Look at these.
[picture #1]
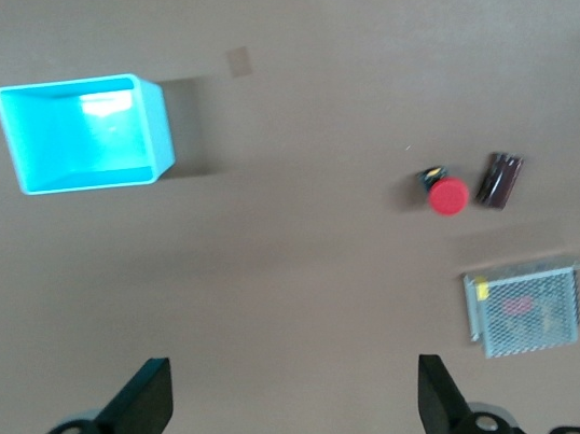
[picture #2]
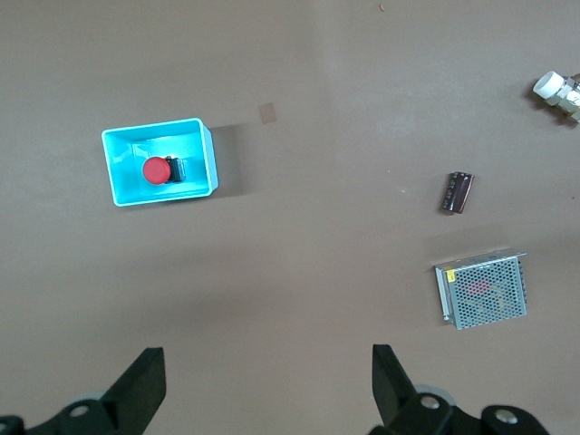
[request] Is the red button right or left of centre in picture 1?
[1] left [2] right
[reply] 2
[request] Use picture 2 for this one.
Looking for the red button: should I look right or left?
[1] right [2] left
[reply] 2
